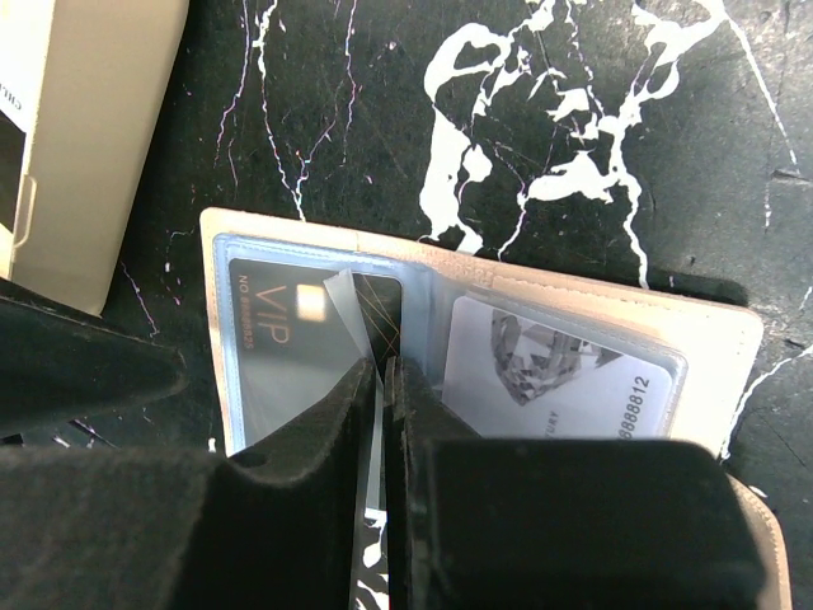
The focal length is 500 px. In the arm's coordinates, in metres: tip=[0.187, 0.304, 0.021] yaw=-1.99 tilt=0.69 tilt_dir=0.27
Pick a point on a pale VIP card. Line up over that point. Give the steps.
Pale VIP card: pixel (526, 380)
Spot straight below the gripper: (381, 364)
Error right in the image ~ 0.044 m
Error up in the image ~ 0.007 m (measured in the arm's xy plane; from this camera angle, the point appears below the landing spot)
Image right, in the arm's axes = (cos(yaw), sin(yaw)) = (cos(-1.99), sin(-1.99)) = (-0.407, -0.913)
Image up, in the arm's axes = (-sin(yaw), cos(yaw)) = (0.913, -0.407)
Move = error right * image right + error up * image up = 0.044 * (-0.407, -0.913) + 0.007 * (0.913, -0.407) = (-0.012, -0.043) m
New position = tip + move = (0.187, 0.304) + (-0.012, -0.043) = (0.175, 0.261) m
Distance to move = sqrt((-0.012)**2 + (-0.043)**2) = 0.045 m
Lined up before the move (within 0.02 m)? 0.045 >= 0.02, so no
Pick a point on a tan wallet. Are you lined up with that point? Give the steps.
Tan wallet: pixel (718, 337)
Spot straight below the gripper: (381, 364)
Error right in the image ~ 0.084 m
Error up in the image ~ 0.025 m
Image right, in the arm's axes = (cos(yaw), sin(yaw)) = (cos(-1.99), sin(-1.99)) = (-0.407, -0.913)
Image up, in the arm's axes = (-sin(yaw), cos(yaw)) = (0.913, -0.407)
Move = error right * image right + error up * image up = 0.084 * (-0.407, -0.913) + 0.025 * (0.913, -0.407) = (-0.011, -0.087) m
New position = tip + move = (0.187, 0.304) + (-0.011, -0.087) = (0.176, 0.217) m
Distance to move = sqrt((-0.011)**2 + (-0.087)**2) = 0.088 m
Lined up (within 0.02 m)? 0.088 >= 0.02, so no
